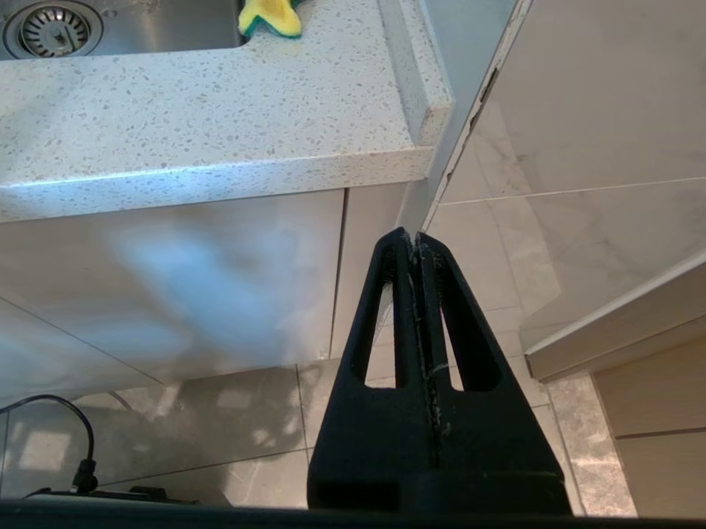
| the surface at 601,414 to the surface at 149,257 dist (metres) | 1.030 |
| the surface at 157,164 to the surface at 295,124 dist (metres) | 0.090 |
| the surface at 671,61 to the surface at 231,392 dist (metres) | 0.961 |
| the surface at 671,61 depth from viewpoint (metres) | 0.248 |
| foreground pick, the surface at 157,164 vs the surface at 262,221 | surface at 157,164 |
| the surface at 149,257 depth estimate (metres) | 0.450 |
